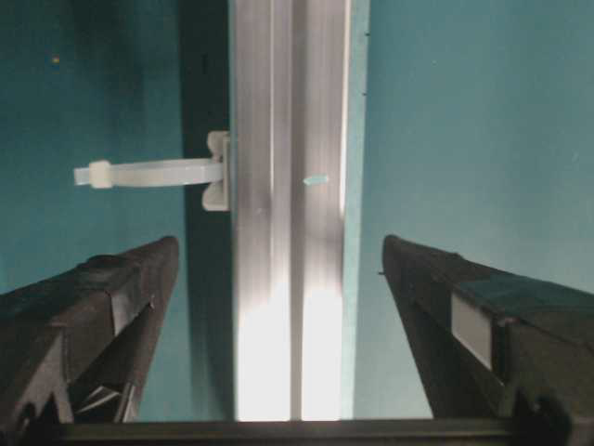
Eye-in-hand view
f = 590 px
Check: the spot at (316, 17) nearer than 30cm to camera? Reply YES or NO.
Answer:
YES
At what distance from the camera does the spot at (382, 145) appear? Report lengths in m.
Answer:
0.212m
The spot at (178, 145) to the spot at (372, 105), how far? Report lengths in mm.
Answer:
71mm
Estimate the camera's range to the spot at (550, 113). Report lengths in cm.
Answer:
20.8cm
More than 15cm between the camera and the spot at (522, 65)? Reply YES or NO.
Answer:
YES
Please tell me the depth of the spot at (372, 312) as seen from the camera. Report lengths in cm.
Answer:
22.7cm
